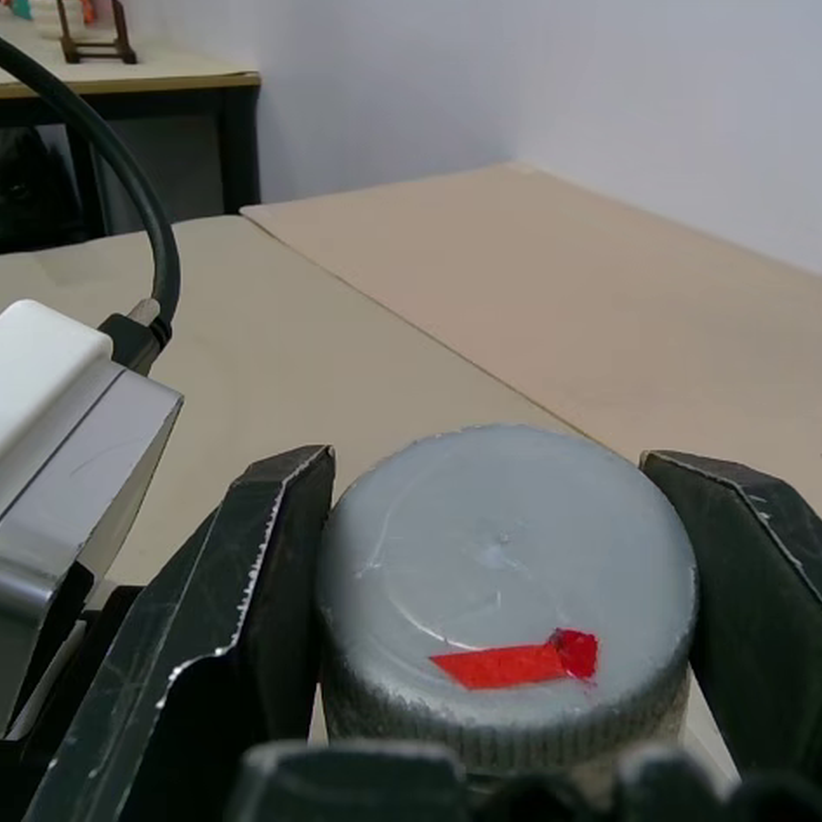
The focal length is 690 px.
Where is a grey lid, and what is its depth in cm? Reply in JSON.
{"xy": [492, 536], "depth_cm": 8.0}
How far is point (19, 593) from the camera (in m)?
0.080
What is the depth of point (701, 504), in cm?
8.2
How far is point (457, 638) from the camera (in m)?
0.069
